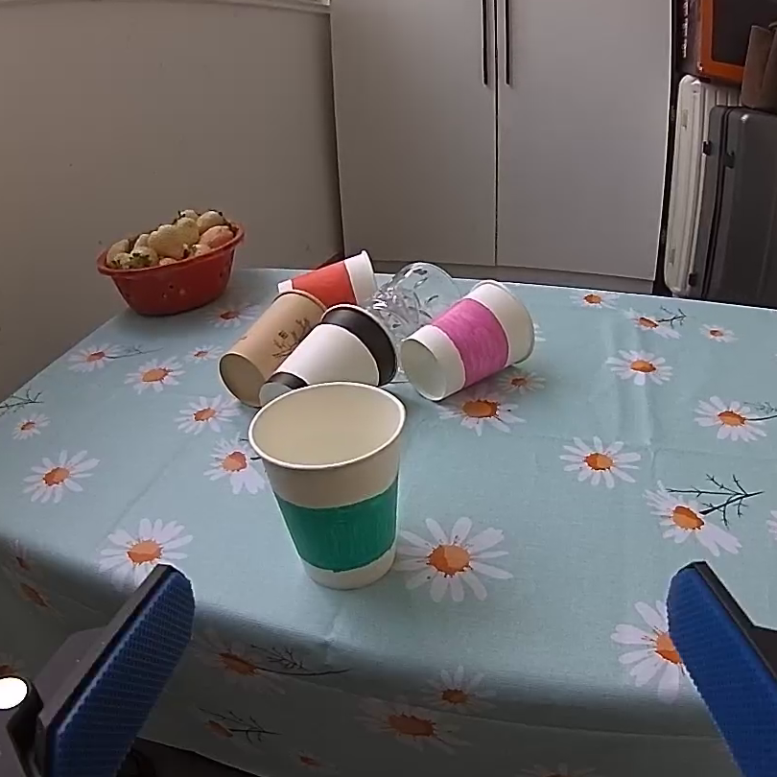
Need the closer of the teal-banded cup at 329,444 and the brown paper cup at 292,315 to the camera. teal-banded cup
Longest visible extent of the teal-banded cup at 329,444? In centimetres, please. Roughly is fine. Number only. 10
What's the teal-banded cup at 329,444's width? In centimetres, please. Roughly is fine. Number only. 6
